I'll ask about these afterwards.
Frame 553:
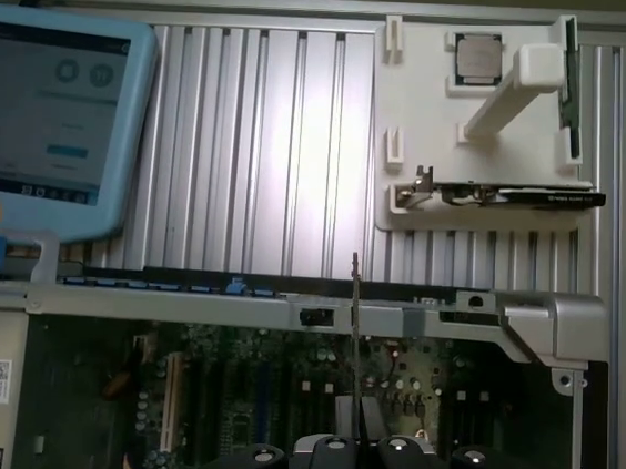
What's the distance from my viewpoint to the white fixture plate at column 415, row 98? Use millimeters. 429
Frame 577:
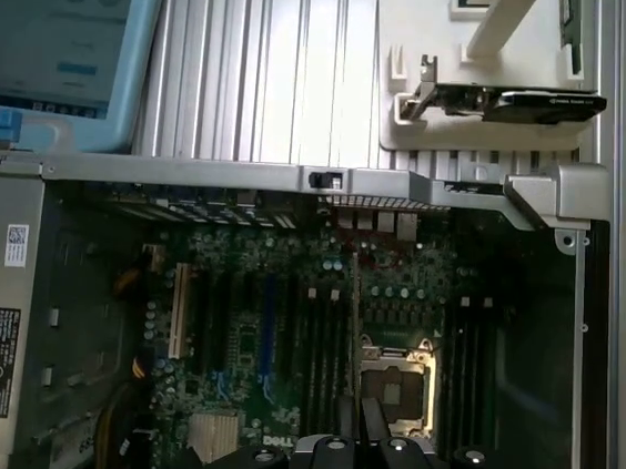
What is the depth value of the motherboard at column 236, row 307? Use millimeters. 409
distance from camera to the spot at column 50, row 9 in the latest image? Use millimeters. 439
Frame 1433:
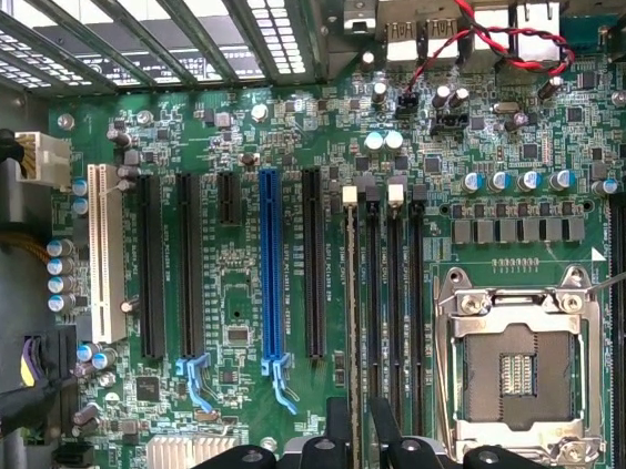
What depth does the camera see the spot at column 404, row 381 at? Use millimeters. 209
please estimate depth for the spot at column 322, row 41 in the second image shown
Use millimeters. 454
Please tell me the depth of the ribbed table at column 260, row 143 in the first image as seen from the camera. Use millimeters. 444
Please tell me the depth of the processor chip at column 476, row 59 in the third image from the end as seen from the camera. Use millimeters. 417
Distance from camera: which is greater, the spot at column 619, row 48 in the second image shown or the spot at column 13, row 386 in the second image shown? spot at column 619, row 48 in the second image shown
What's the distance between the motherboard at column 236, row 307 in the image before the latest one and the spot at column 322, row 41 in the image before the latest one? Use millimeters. 283
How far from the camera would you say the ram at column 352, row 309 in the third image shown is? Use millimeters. 193
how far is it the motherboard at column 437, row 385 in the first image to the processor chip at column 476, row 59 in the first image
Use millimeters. 311
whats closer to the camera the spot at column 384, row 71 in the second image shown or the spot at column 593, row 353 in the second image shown spot at column 593, row 353 in the second image shown
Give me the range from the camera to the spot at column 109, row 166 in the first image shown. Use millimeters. 407
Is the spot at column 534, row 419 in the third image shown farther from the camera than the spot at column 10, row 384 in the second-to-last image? no
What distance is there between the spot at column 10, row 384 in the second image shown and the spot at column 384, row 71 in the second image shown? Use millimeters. 395
